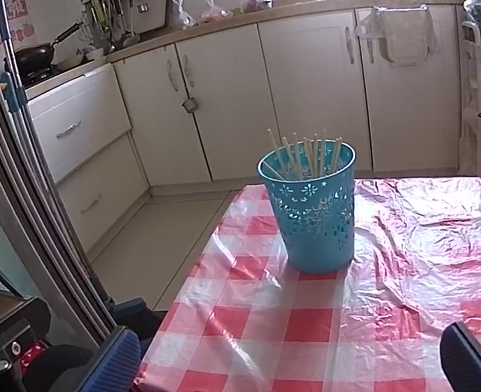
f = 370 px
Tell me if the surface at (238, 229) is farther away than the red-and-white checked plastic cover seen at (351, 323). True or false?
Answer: true
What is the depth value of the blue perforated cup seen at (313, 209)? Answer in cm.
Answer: It's 45.3 centimetres away.
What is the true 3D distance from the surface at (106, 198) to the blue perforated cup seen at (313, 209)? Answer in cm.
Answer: 136.5 centimetres or so.
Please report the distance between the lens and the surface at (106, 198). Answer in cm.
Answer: About 162.2 centimetres.
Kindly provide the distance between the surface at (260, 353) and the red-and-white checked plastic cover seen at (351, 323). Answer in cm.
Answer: 11.8 centimetres or so.
